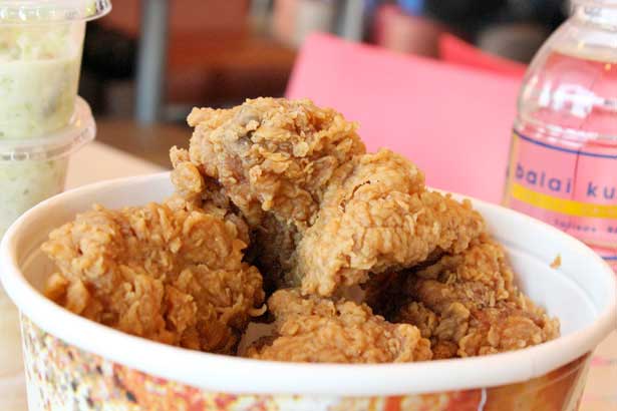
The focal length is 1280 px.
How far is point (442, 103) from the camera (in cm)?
188.9
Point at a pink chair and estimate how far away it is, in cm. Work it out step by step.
Position in the image: (415, 108)
Edges: (299, 54), (506, 152)
Size in the image = √((506 - 299)² + (152 - 54)²) = 229 px
Actual size ≈ 34.0 cm
Distance = focal length × actual size / size in the image = 1280 × 34.0 / 229 = 190.0 cm
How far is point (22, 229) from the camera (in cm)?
100.2
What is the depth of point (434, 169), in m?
1.879
